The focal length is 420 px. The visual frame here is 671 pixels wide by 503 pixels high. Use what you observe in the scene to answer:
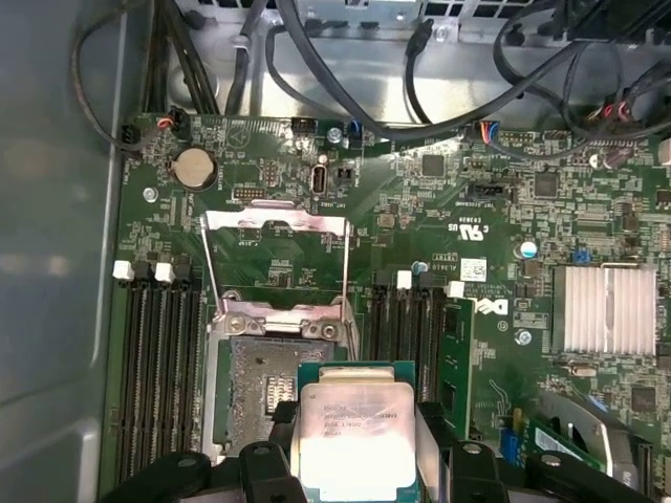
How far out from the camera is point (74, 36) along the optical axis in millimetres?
178

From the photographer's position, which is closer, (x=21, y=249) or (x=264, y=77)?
(x=21, y=249)

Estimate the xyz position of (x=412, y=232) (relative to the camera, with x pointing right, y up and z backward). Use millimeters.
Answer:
(41, 12, -213)

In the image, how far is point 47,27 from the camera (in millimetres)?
162

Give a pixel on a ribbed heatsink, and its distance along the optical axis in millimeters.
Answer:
(608,306), 201 millimeters

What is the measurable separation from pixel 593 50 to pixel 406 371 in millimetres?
194

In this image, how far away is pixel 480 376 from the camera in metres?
0.21

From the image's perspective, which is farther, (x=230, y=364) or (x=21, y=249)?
(x=230, y=364)

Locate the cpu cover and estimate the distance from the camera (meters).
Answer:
[263,219], 0.211 meters

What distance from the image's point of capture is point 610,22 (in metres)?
0.16

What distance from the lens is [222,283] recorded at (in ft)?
0.70

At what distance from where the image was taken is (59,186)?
6.86 inches

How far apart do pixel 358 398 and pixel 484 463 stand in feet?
0.20

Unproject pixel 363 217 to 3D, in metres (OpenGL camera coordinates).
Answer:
(0.016, 0.020, -0.214)

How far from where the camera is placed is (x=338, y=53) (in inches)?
9.17

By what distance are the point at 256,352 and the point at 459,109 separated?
6.70 inches

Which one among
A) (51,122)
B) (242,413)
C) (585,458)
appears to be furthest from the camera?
(242,413)

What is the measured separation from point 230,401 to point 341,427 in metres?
0.08

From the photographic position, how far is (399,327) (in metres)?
0.21
